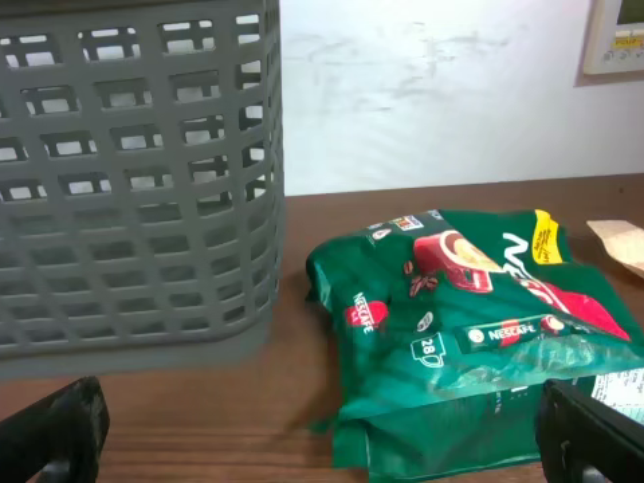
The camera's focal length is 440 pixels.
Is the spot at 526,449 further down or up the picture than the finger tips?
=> Down.
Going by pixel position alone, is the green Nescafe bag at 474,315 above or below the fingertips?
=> Above.
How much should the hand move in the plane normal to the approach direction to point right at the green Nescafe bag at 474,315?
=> Right by 8.3 cm, then down by 6.6 cm.
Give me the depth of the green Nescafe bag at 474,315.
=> About 23.9 cm.
